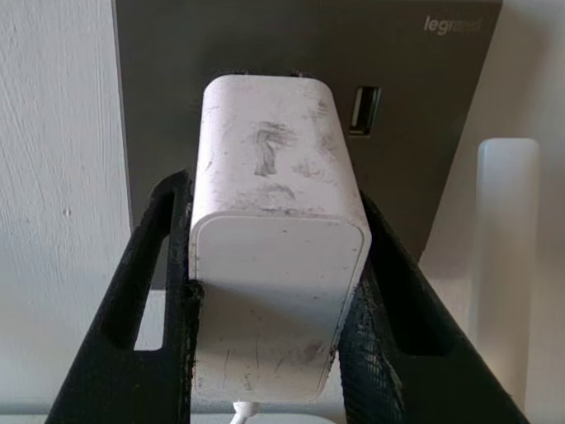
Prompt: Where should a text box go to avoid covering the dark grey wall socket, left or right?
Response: left

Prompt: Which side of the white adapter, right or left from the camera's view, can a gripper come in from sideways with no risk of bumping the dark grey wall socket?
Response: left

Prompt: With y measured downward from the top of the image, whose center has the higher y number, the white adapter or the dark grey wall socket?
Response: the white adapter

